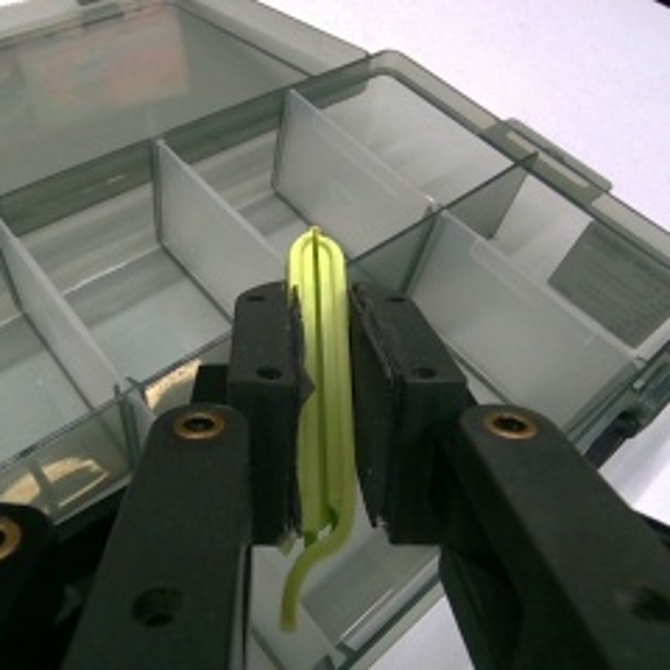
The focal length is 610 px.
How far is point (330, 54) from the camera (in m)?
0.233
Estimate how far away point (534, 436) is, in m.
0.071
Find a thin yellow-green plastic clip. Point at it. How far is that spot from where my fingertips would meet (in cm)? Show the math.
Where the fingertips would meet: at (330, 375), depth ≈ 11.4 cm
Thin yellow-green plastic clip: at (316, 286), depth ≈ 9.9 cm
Forward = object depth − fingertip depth = 9.9 − 11.4 = -1.5 cm
Right of the fingertips ≈ -0.3 cm
Down from the fingertips ≈ -1.5 cm
Total distance = √(forward² + right² + down²) = √((-1.5)² + (-0.3)² + (-1.5)²) = 2.1 cm
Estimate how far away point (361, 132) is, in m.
0.232
